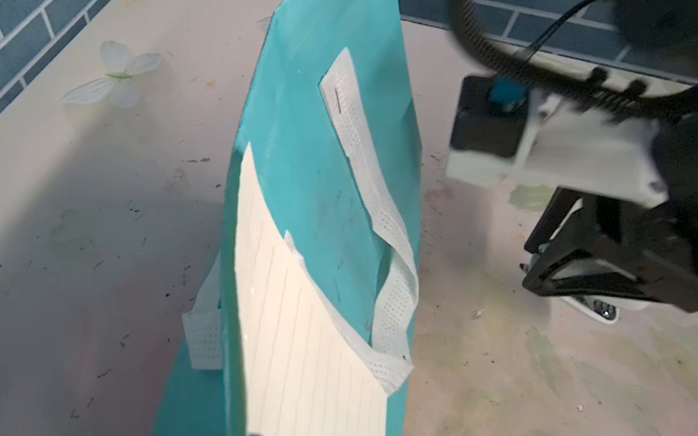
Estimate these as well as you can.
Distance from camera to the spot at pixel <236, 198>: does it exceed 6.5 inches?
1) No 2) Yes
1
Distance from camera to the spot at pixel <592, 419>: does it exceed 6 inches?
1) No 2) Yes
2
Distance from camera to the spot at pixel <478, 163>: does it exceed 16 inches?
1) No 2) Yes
1
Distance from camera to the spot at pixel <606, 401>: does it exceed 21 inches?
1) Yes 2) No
2
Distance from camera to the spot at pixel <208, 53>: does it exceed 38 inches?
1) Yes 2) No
2
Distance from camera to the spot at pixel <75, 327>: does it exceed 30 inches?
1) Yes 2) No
2
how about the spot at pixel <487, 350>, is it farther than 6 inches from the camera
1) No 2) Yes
2
